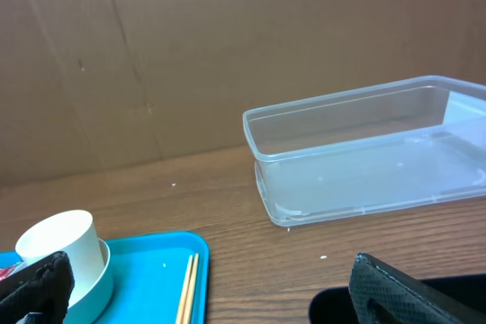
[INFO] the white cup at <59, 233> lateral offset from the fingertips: 16.3 cm left
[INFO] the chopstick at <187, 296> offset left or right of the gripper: 2.4 cm left
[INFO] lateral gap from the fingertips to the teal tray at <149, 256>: 7.8 cm left
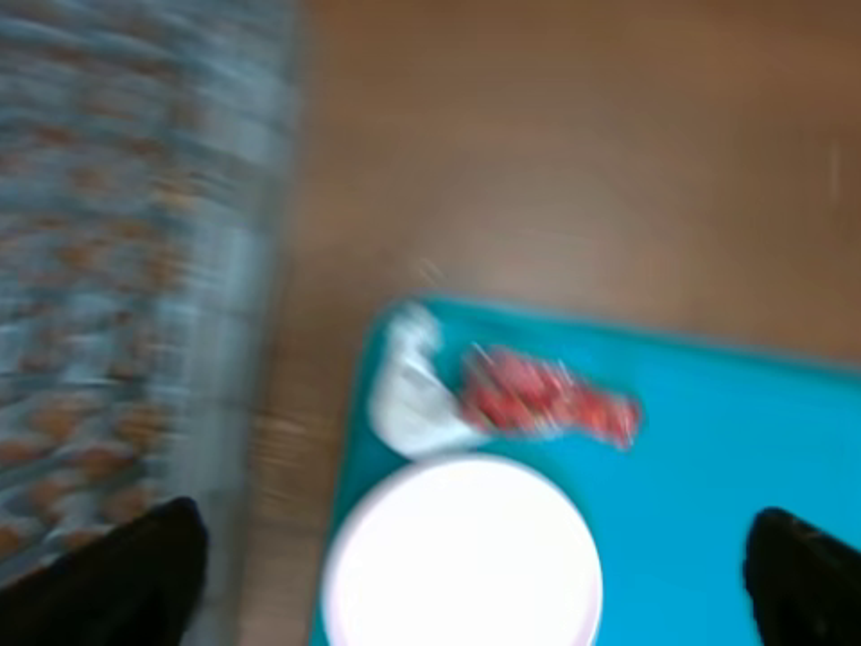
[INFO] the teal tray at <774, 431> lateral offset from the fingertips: 22.7 cm right
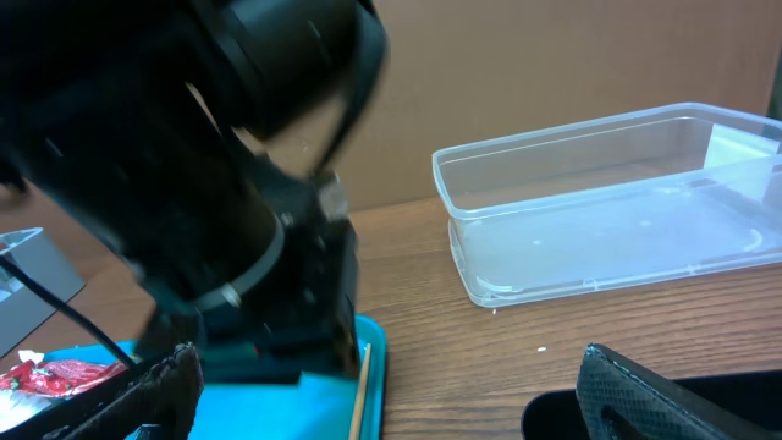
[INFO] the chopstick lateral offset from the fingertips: 2.3 cm left
